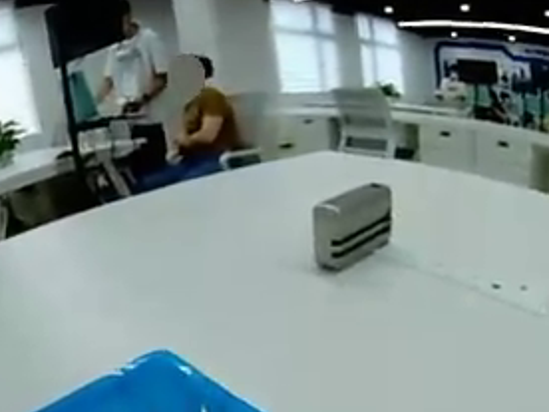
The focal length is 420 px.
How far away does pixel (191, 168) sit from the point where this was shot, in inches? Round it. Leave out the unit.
83
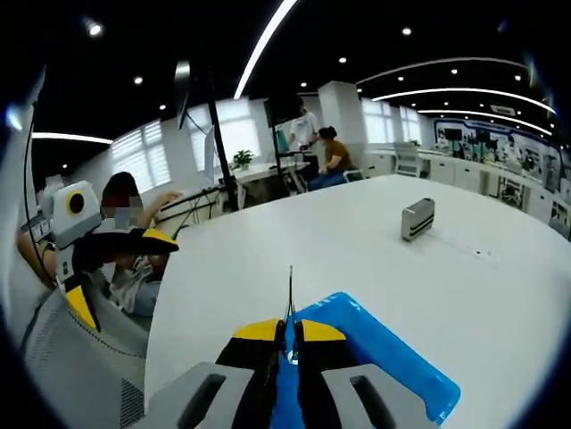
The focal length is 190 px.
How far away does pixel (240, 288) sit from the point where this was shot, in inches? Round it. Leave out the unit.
12
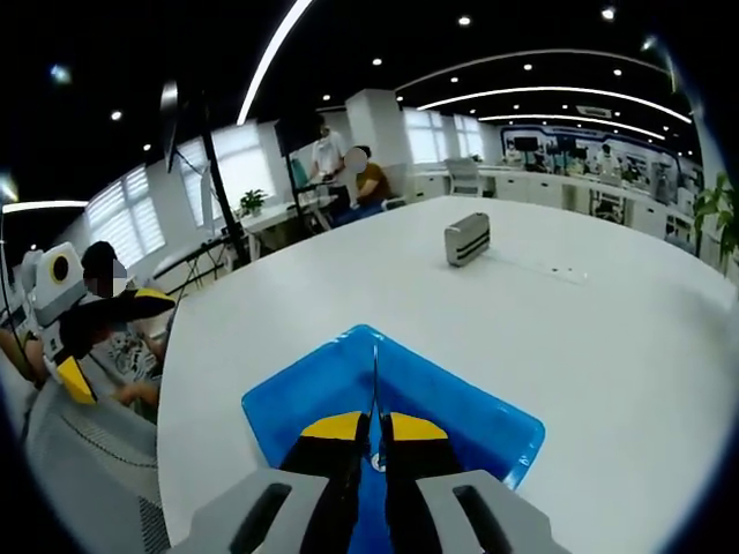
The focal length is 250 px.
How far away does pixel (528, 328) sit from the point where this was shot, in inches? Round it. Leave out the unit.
9
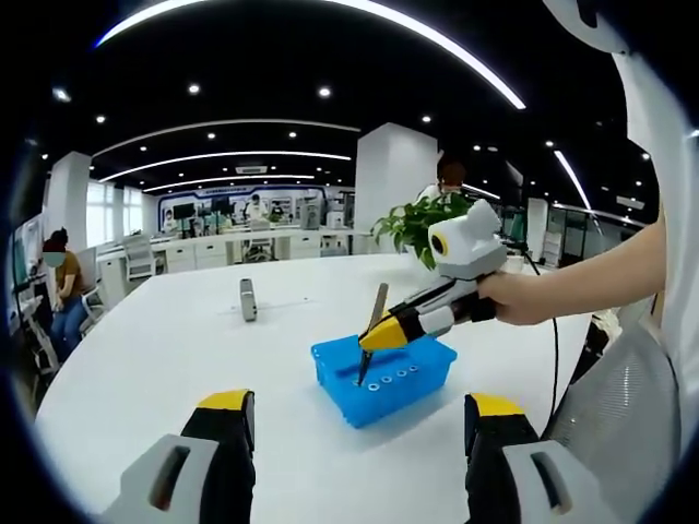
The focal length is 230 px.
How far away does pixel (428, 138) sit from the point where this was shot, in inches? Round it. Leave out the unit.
113
